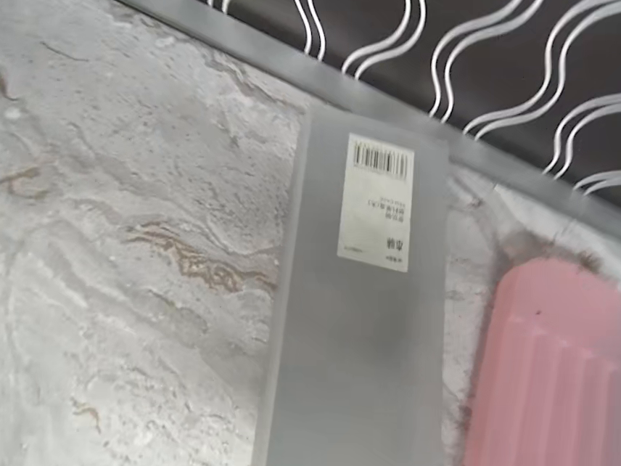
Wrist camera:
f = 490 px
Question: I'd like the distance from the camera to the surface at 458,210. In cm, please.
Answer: 25.1 cm or so.

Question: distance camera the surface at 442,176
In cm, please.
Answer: Roughly 25.7 cm.

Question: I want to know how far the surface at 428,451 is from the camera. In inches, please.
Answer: 7.9 in or so.

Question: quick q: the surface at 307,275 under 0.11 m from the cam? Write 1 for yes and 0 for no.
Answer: 0

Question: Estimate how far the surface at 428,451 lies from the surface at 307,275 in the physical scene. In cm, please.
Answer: Straight line: 8.8 cm.

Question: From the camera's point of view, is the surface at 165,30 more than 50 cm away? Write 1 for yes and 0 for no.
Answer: 0

